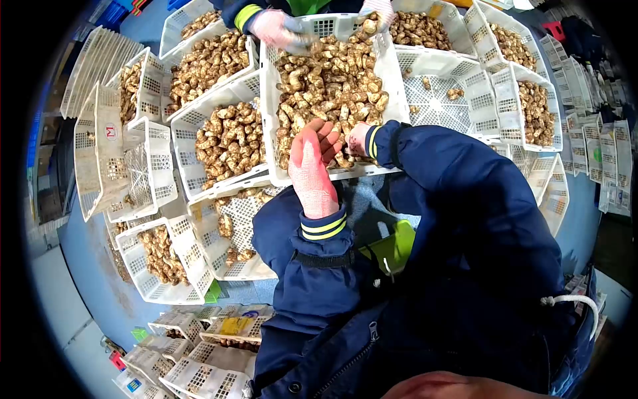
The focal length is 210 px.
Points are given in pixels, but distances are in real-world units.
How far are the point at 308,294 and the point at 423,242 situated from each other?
30.8 cm

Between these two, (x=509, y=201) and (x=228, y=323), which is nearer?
(x=509, y=201)

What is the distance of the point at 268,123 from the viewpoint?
0.442 meters

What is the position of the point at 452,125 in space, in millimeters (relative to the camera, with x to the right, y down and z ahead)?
(523, -327, 755)

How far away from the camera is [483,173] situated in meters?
0.215

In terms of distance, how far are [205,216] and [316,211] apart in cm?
69.9

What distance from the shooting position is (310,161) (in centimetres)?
26.3

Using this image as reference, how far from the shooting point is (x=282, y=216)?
33.7cm

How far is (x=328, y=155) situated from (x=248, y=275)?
598 mm

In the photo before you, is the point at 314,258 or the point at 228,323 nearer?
the point at 314,258

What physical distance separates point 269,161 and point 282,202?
158 millimetres

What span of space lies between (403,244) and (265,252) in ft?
1.673

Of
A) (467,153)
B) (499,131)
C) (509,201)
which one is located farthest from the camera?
(499,131)

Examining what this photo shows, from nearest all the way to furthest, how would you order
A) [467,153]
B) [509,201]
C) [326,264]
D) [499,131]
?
[509,201] < [467,153] < [326,264] < [499,131]

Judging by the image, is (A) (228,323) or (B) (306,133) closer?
(B) (306,133)

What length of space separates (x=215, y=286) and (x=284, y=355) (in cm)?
81.1

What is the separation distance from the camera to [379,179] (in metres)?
0.806

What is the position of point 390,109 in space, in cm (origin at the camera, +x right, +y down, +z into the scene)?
(15.2, -24.4, 50.0)

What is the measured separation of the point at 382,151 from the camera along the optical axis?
371mm

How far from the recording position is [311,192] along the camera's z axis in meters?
0.267

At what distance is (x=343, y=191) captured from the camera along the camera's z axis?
80.3 cm

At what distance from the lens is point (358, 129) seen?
0.454 metres

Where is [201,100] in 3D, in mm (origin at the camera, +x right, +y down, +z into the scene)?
(-476, -354, 555)
